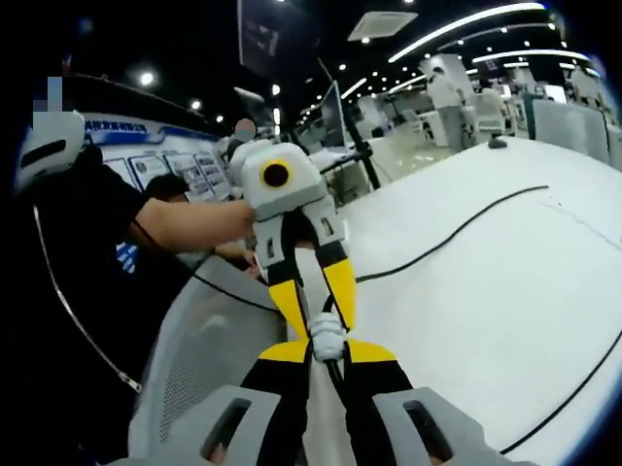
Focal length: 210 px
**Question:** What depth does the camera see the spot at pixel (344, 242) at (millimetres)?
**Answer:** 168

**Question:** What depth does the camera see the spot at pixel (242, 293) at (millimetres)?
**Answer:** 328

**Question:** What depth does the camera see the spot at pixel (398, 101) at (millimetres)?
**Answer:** 4245

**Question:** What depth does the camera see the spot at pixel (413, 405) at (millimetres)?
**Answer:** 44

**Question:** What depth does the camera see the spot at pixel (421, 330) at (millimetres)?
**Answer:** 209

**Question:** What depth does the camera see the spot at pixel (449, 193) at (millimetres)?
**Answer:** 441

